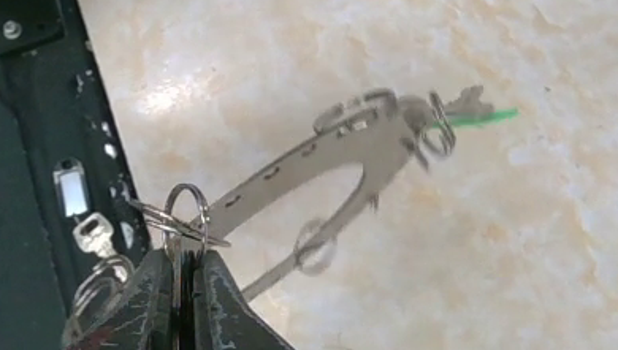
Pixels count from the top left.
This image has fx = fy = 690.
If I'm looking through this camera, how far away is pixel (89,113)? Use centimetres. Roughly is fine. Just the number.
47

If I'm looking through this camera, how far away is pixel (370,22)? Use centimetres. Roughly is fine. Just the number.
50

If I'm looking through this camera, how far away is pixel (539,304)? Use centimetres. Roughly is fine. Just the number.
44

